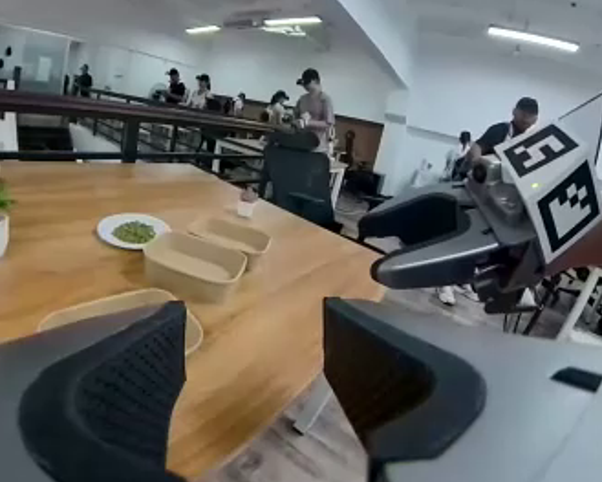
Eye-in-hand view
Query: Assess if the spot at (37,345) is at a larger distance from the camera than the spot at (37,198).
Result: No
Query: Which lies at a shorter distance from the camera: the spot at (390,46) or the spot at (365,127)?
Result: spot at (390,46)
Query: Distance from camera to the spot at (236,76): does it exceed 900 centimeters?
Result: No
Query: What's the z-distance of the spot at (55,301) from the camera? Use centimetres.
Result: 29.8
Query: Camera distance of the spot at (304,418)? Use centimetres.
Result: 101.5
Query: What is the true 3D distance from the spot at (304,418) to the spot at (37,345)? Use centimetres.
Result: 115.8
